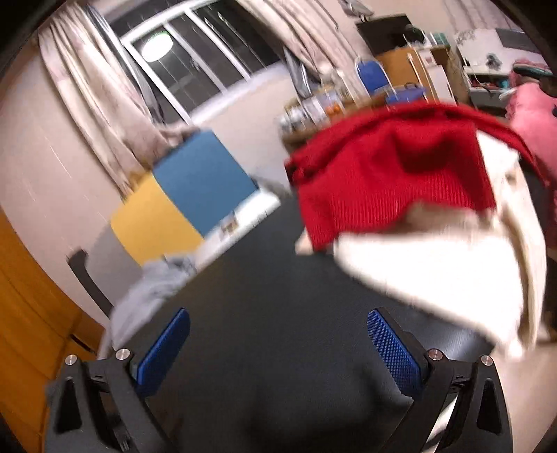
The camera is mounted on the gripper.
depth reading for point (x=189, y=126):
96 centimetres.
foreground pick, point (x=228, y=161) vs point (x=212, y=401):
Point (x=212, y=401).
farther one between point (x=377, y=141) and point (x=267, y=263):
Point (x=267, y=263).
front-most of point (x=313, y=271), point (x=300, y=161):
Point (x=313, y=271).
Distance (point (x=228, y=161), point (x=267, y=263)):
83 centimetres.
